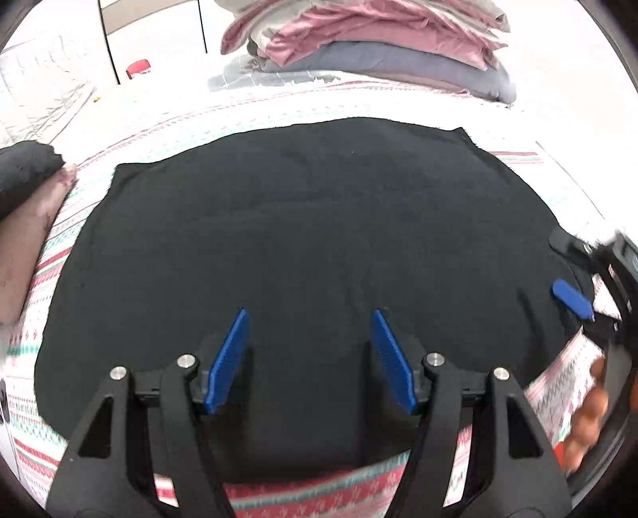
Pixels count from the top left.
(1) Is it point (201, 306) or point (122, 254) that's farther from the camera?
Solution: point (122, 254)
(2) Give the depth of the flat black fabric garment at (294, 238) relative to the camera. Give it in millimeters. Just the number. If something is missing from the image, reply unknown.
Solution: 198
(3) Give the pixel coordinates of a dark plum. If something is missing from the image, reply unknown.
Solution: unknown
